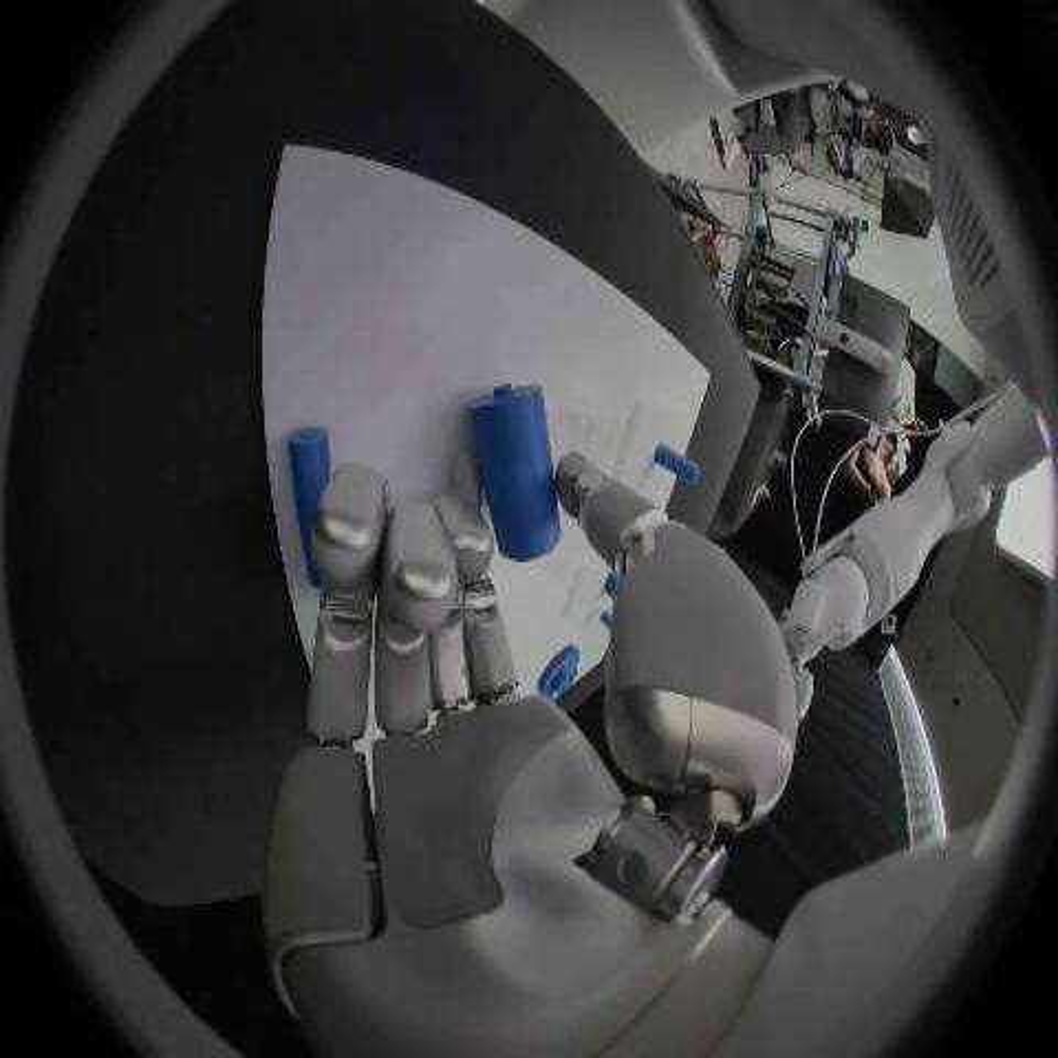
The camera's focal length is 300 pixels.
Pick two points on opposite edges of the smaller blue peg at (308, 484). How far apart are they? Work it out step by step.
Real span ~ 4.7 cm
Opposite edges: (308, 428), (308, 578)
Apparent span = 578 - 428 = 150 px
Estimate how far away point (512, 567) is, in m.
0.200
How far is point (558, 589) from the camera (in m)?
0.254
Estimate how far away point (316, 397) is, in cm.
8.7
